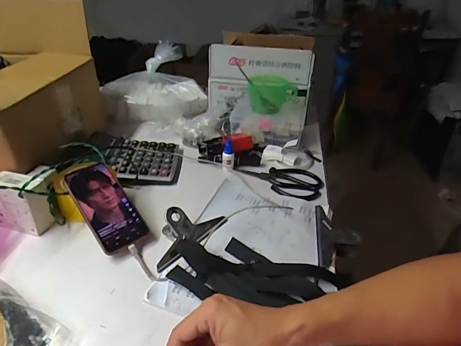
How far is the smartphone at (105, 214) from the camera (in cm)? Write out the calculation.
Edges: (82, 167), (129, 245)
Actual size across the view ~ 14.7 cm
Size in pixels = sqrt((129 - 82)**2 + (245 - 167)**2) = 91 px
Focal length ~ 340 px
Depth = focal length * actual size / size in pixels = 340 * 14.7 / 91 = 54.9 cm
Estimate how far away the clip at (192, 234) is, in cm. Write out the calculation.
Edges: (156, 268), (224, 216)
Actual size across the view ~ 13.7 cm
Size in pixels = sqrt((224 - 156)**2 + (268 - 216)**2) = 86 px
Depth = focal length * actual size / size in pixels = 340 * 13.7 / 86 = 54.2 cm
